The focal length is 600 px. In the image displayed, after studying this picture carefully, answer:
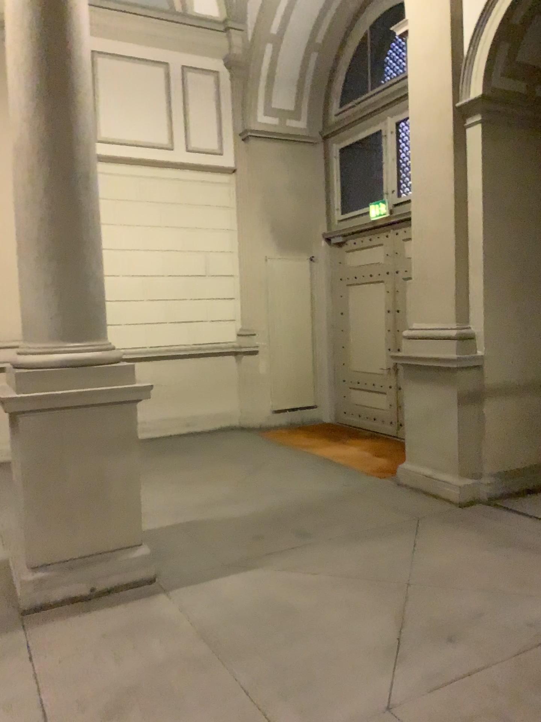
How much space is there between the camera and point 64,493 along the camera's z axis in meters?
3.73

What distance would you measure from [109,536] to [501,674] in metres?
2.39

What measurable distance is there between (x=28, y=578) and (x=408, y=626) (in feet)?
7.39

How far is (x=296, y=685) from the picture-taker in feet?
9.19

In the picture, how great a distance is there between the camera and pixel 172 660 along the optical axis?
3033mm

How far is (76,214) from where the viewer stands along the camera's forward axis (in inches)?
149

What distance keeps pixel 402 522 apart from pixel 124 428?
239cm

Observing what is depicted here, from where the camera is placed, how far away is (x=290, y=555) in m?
4.24

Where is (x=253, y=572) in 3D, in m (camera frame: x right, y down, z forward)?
(-0.10, 1.45, 3.98)

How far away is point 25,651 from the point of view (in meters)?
3.16

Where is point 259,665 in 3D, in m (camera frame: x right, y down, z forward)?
(-0.05, 1.54, 2.96)

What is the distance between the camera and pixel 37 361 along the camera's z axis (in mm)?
3652

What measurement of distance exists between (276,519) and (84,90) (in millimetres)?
3483

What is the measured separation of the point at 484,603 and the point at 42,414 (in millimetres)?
2840

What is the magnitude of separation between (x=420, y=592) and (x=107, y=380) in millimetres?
2336

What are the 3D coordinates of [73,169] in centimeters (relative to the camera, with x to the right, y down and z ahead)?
(-124, -116, 380)

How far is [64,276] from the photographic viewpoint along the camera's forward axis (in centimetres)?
378

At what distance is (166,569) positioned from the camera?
406 cm
